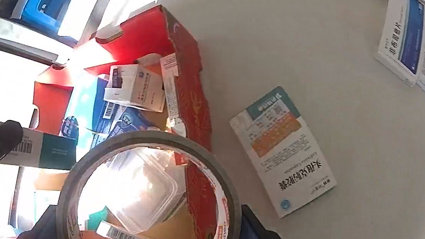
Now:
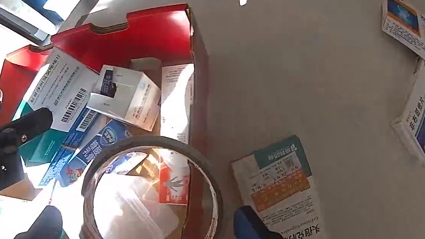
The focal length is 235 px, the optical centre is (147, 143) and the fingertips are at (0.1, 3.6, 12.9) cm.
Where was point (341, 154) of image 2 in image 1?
[324, 91]
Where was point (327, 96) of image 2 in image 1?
[302, 45]
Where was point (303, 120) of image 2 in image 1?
[287, 70]
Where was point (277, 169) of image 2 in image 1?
[268, 116]
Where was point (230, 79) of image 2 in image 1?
[218, 54]
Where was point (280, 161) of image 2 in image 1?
[269, 109]
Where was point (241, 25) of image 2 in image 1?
[221, 7]
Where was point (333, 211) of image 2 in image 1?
[330, 143]
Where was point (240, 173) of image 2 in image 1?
[238, 127]
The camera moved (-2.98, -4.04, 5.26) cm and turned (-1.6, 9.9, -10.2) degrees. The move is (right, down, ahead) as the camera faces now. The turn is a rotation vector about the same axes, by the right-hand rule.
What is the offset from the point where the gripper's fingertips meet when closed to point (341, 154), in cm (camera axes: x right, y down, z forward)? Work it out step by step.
In image 1: (324, 91)
Lens distortion: too large to triangulate
Estimated depth ≈ 17.4 cm
Right of the camera ≈ 19.2 cm
Down from the camera ≈ 1.0 cm
From the fingertips = (right, down, depth) - fingertips = (19.2, 1.0, 17.4) - (0.1, 3.6, 12.9) = (19.1, -2.6, 4.5) cm
If I closed now, would that point be between the fingertips? no
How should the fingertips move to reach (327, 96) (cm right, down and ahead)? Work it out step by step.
In image 1: (302, 45)
Lens distortion: too large to triangulate
Estimated depth ≈ 18.5 cm
Right of the camera ≈ 18.5 cm
Down from the camera ≈ -4.9 cm
From the fingertips = (right, down, depth) - fingertips = (18.5, -4.9, 18.5) - (0.1, 3.6, 12.9) = (18.4, -8.5, 5.6) cm
If I closed now, would that point be between the fingertips? no
